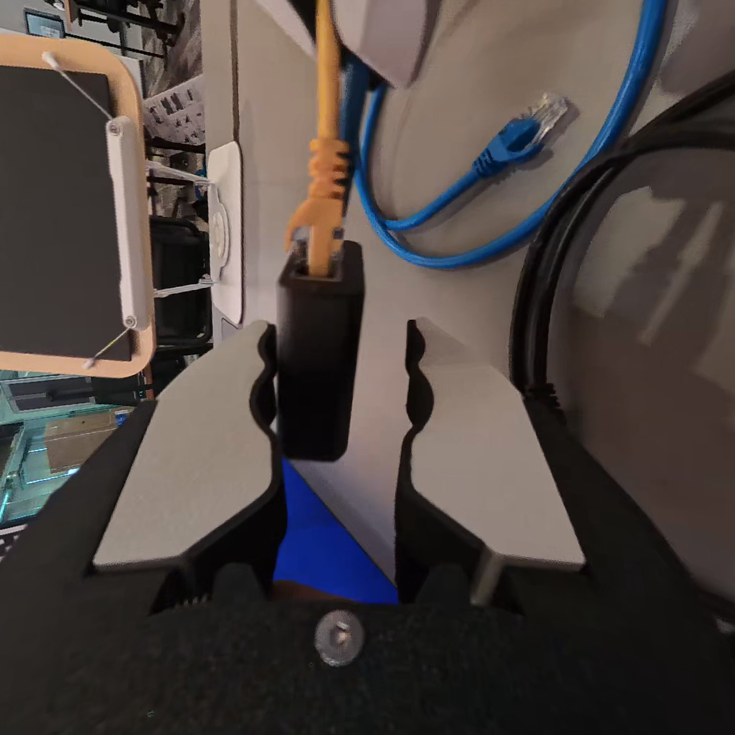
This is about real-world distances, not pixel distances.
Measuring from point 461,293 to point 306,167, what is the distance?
207 mm

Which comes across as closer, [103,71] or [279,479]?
[279,479]

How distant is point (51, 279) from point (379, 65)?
0.48 metres

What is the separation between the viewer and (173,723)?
0.140 ft

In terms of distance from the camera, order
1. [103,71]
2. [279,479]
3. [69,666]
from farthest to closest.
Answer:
[103,71] > [279,479] > [69,666]

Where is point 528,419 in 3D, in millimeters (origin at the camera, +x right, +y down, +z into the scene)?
(34, 11, 89)

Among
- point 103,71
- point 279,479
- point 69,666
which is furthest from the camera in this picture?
point 103,71

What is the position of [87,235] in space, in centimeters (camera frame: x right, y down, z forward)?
(-29.4, -13.9, 40.7)

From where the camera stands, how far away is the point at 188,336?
1.81 m

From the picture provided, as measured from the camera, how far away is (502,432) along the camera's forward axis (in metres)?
0.09

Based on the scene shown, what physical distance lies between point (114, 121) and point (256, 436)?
0.44 m

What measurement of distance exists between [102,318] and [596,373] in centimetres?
47.5

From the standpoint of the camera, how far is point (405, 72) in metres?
0.09

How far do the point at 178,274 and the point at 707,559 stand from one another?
185.6 centimetres

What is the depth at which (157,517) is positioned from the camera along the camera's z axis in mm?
66

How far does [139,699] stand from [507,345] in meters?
0.17

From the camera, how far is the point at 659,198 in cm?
13.4

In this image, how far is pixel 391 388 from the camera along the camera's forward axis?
10.60 inches

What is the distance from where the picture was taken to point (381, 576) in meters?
0.30

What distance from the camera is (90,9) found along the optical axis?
3093 mm

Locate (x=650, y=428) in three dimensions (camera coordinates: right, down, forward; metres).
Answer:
(0.096, 0.020, 0.145)
